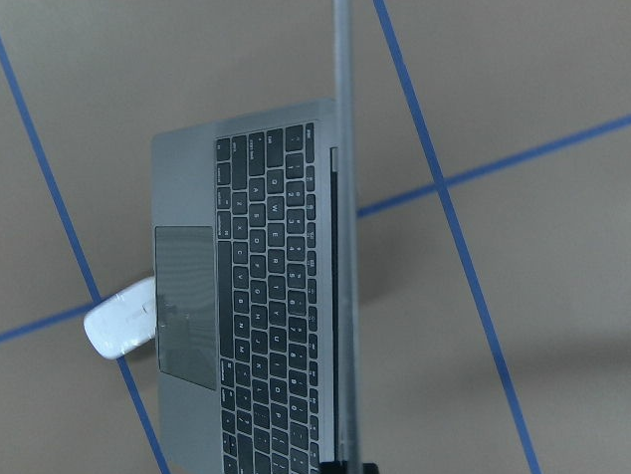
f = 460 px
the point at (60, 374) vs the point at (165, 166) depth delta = 17.9 cm.
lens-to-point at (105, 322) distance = 49.6 cm.
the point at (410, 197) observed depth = 48.2 cm.
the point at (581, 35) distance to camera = 45.3 cm.
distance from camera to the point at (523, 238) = 47.5 cm.
